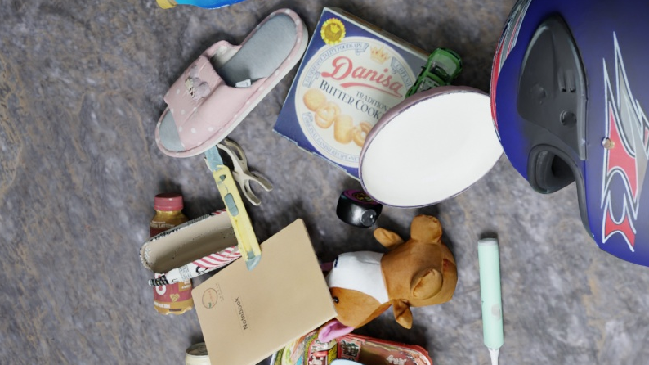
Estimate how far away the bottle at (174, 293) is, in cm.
110.1
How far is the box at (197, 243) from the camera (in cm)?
105.2
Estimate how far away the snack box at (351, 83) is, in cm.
96.5
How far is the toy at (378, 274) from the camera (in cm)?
97.4
